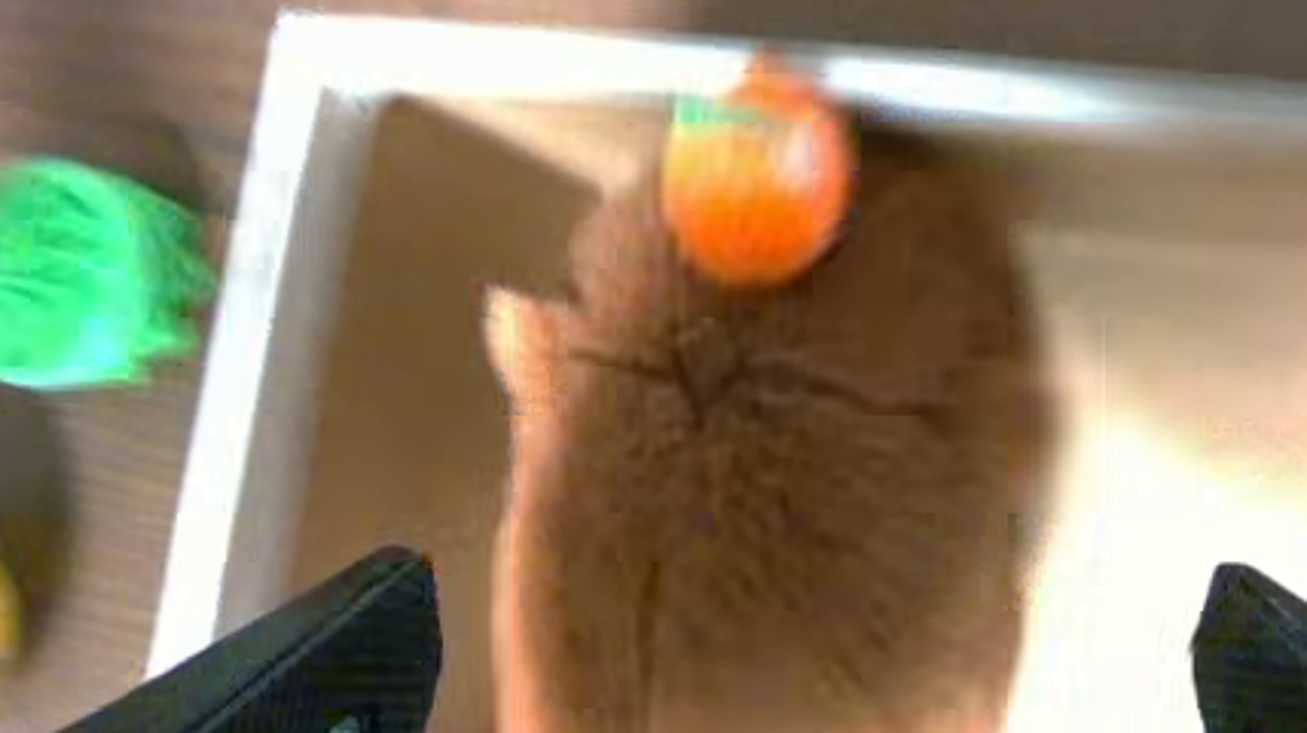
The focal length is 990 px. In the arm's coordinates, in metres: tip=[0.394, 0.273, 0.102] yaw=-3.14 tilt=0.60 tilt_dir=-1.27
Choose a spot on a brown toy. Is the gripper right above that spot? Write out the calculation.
Brown toy: at (752, 526)
Going straight down, the gripper lands at: (826, 614)
Offset right in the picture: about -0.008 m
Offset up in the picture: about 0.010 m
Picture right, in the arm's axes = (cos(yaw), sin(yaw)) = (cos(-3.14), sin(-3.14)) = (-1.000, -0.002)
Picture up, in the arm's axes = (-sin(yaw), cos(yaw)) = (0.002, -1.000)
Move = offset right * picture right + offset up * picture up = -0.008 * (-1.000, -0.002) + 0.010 * (0.002, -1.000) = (0.008, -0.010) m
Goal = tip + move = (0.394, 0.273) + (0.008, -0.010) = (0.402, 0.263) m
Distance to move = sqrt(0.008^2 + (-0.010)^2) = 0.013 m
Lined up (within 0.02 m)? 0.013 < 0.02, so yes
